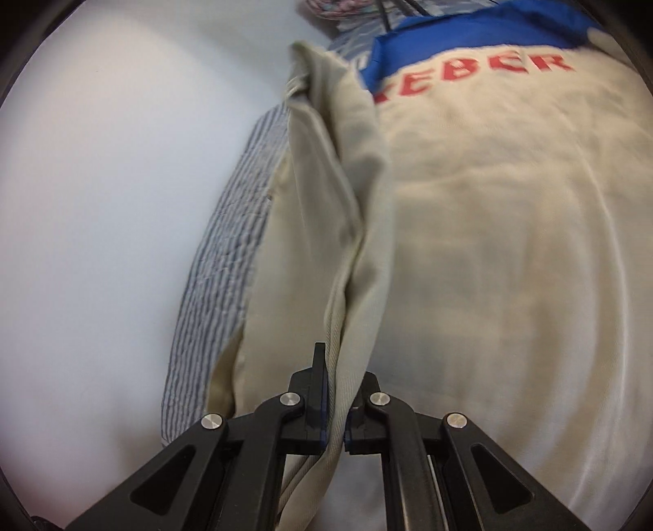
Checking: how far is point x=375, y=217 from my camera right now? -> approx. 0.111 meters
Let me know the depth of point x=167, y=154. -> approx. 0.367 meters
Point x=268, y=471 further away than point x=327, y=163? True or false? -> false
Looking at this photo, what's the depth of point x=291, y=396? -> approx. 0.078 meters
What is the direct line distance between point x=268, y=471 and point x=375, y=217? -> approx. 0.106 meters
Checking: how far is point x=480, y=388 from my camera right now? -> approx. 0.084 meters
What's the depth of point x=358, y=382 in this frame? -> approx. 0.086 meters
